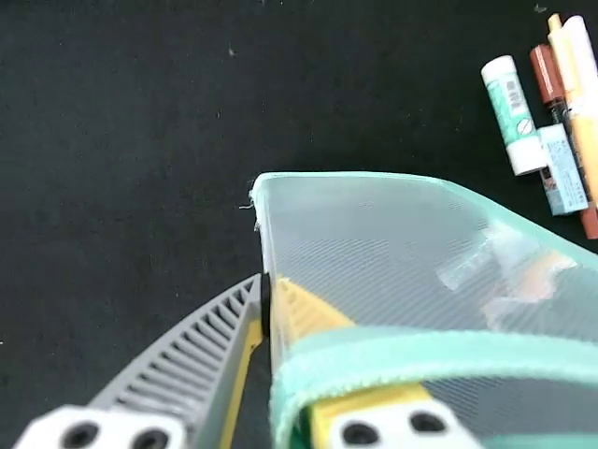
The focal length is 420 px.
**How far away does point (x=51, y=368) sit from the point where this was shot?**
approximately 31 cm

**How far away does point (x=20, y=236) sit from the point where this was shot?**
approximately 32 cm

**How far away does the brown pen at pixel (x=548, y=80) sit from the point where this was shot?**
approximately 29 cm

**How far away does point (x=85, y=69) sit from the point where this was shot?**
approximately 33 cm

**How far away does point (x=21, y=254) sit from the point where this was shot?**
approximately 32 cm

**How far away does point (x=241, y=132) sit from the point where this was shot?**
approximately 32 cm

